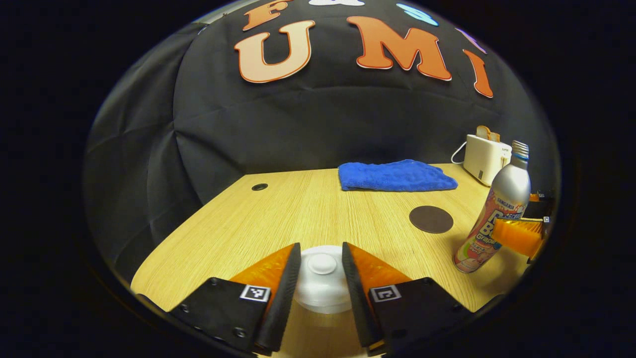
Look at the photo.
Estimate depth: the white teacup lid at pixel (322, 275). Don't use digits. One hundred nineteen millimetres.
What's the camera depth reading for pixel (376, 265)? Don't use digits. One hundred one millimetres.
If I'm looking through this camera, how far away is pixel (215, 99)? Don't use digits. Four hundred forty-two millimetres.
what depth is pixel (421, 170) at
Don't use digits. Four hundred twenty-five millimetres.
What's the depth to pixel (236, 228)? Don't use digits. Two hundred ninety millimetres.
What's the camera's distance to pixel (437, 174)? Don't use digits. Three hundred eighty-seven millimetres.
